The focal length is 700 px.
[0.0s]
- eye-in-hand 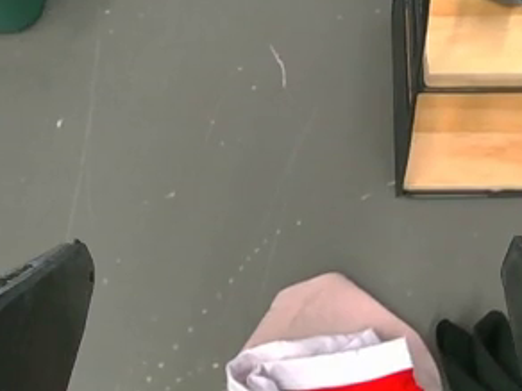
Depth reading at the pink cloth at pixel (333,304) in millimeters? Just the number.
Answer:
476
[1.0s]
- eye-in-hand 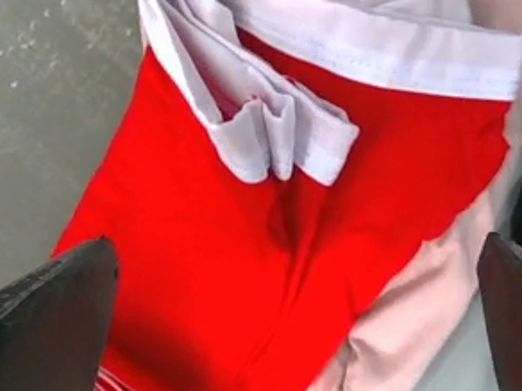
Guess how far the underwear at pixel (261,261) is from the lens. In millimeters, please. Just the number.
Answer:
223
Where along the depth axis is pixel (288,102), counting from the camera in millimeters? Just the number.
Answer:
190
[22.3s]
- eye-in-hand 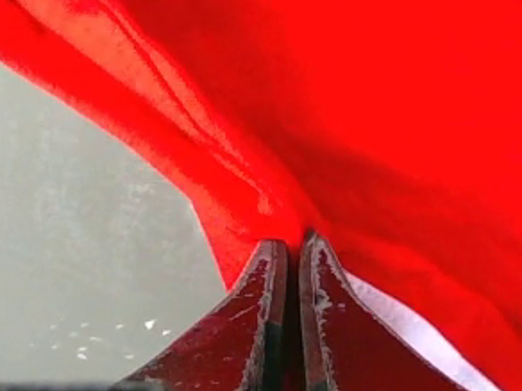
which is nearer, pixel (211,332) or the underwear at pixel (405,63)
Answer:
pixel (211,332)
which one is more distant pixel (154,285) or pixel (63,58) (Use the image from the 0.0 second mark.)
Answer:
pixel (63,58)
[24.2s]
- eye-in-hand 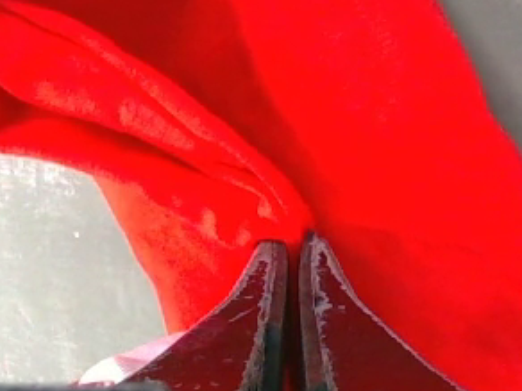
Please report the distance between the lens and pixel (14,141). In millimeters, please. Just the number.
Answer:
151
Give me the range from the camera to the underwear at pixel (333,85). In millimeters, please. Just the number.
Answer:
147
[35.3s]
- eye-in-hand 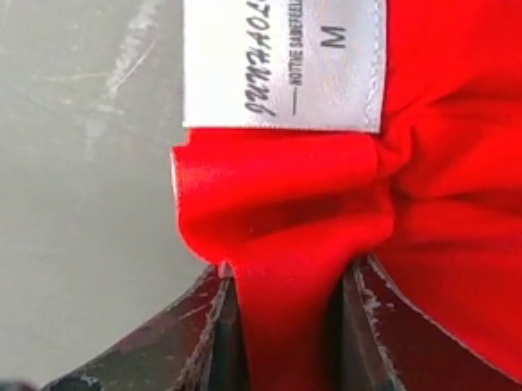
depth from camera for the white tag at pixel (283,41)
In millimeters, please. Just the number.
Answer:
126
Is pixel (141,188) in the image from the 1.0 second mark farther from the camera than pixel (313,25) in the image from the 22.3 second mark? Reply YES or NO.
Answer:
YES
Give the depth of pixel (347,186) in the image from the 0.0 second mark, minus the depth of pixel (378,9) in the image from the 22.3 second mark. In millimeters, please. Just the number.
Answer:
349
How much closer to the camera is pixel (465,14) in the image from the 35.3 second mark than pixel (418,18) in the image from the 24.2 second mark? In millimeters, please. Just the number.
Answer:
21
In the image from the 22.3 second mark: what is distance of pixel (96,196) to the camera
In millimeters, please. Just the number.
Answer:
225
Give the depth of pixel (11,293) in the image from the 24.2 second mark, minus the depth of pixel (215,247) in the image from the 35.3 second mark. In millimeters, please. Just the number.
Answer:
111
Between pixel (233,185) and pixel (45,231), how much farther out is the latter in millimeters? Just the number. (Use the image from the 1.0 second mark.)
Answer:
54
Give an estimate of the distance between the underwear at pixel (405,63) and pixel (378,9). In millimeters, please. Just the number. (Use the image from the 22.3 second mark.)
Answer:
15
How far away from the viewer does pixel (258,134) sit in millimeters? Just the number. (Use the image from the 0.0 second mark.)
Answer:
542
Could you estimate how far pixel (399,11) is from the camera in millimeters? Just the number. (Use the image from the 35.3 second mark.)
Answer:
124
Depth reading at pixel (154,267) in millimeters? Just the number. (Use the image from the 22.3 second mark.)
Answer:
225
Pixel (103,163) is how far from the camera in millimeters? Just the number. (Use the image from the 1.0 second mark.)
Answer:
254
